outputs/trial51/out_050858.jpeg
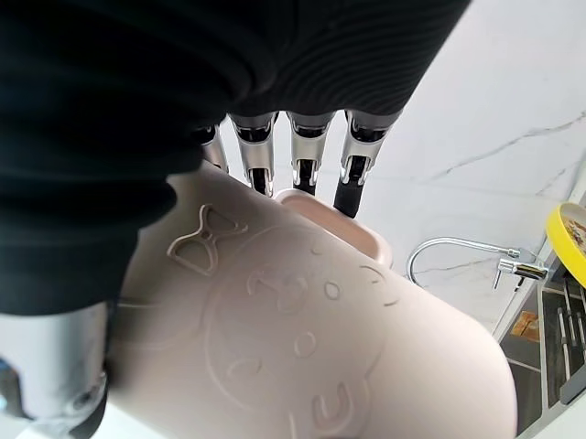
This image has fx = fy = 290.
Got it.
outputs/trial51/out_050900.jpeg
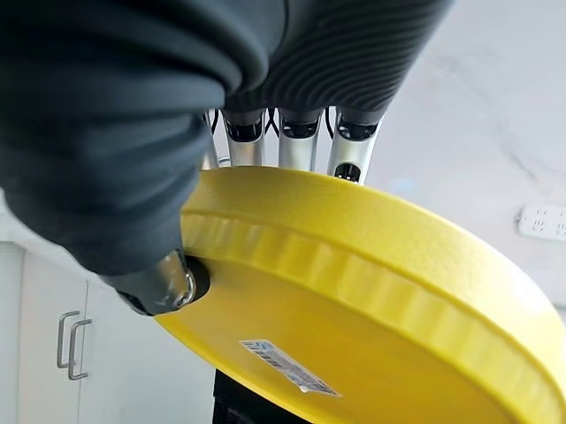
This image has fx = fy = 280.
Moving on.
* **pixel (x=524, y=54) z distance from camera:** 57.0 cm
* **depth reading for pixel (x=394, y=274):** 7.3 cm
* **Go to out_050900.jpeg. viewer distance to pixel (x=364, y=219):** 8.0 cm
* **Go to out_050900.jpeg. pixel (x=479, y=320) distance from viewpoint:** 7.2 cm
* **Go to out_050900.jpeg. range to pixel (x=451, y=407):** 13.4 cm
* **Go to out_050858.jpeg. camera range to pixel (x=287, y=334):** 8.0 cm
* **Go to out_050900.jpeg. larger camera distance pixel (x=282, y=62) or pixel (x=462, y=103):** Pixel (x=462, y=103)
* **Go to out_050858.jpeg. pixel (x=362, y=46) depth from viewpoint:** 6.2 cm
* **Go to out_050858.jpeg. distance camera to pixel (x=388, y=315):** 8.8 cm
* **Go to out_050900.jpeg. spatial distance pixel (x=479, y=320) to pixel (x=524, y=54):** 78.2 cm
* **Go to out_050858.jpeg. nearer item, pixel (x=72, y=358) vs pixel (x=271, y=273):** Pixel (x=72, y=358)
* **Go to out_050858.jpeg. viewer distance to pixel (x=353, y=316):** 8.6 cm
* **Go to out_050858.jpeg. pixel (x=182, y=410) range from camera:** 7.1 cm
